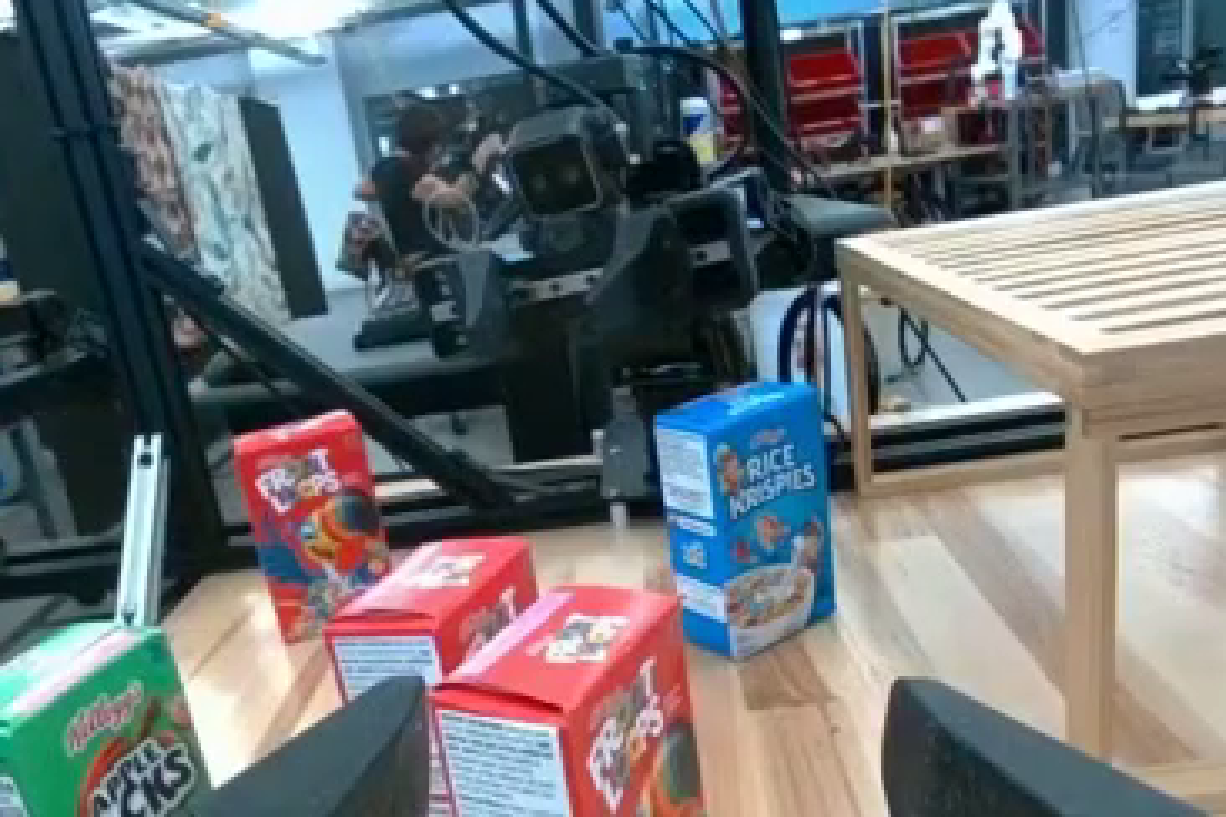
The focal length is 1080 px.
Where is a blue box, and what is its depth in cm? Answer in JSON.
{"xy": [738, 440], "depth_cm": 51.5}
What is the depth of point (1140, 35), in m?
4.057
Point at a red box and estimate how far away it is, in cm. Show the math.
Location: (299, 457)
Opposite edges: (257, 539), (377, 510)
Size in pixels = sqrt((377 - 257)^2 + (539 - 510)^2) = 123 px
Real size ≈ 7.5 cm
Distance from the camera = focal length * real size / size in pixels = 1080 * 7.5 / 123 = 65.9 cm
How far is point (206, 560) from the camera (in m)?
0.829
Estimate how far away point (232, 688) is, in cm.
60.8
